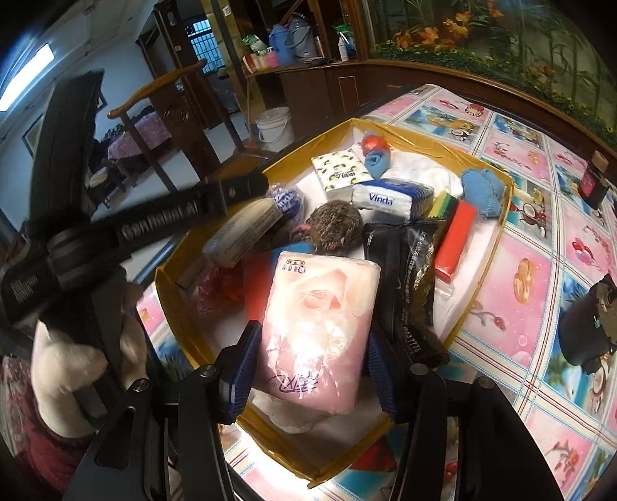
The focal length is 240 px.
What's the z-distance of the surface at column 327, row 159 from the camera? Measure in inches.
Approx. 10.1 inches.

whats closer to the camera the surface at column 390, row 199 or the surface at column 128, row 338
The surface at column 128, row 338.

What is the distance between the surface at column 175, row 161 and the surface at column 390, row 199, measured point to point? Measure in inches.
Approx. 131.4 inches.

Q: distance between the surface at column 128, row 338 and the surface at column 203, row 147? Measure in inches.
Approx. 37.0 inches.

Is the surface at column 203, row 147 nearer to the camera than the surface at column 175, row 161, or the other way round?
The surface at column 203, row 147.

